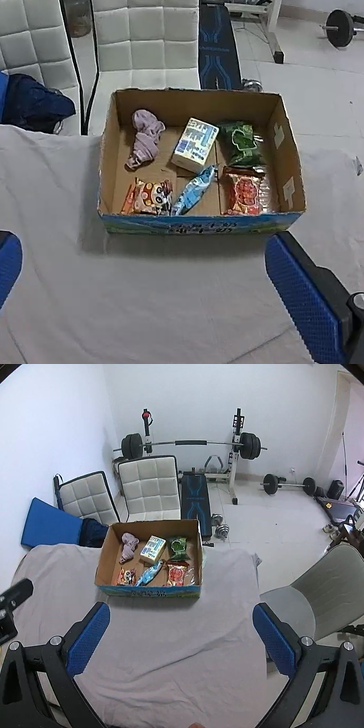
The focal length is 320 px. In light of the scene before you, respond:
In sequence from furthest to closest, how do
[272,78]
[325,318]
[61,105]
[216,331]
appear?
[272,78] → [61,105] → [216,331] → [325,318]

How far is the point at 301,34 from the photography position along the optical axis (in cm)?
210.8

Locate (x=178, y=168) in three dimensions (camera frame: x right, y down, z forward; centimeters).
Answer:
(-0.8, -2.5, 63.3)

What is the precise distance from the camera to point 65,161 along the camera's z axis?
0.62 m

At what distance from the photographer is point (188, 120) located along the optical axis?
66.6cm

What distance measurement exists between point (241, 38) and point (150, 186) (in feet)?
5.94

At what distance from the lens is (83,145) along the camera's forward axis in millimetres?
643

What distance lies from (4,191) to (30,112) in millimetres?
503

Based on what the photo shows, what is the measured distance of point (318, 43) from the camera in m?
2.07

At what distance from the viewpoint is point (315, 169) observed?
2.134 ft

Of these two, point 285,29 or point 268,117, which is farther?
point 285,29

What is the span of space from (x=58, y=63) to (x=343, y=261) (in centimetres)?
106.5

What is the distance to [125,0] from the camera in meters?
0.96

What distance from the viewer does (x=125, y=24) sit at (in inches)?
40.79

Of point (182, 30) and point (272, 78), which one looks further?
point (272, 78)

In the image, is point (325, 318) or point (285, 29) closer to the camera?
point (325, 318)

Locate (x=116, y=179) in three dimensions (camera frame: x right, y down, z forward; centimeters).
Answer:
(-12.4, -0.4, 61.1)

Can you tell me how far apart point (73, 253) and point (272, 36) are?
1.98 metres

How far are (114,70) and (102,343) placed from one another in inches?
39.41

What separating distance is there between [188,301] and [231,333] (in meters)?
0.09

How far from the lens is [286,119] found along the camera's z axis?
1.867ft

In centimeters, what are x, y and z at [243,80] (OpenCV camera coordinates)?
(34.4, -54.2, 169.1)

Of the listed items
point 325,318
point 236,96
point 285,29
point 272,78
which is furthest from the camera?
point 285,29
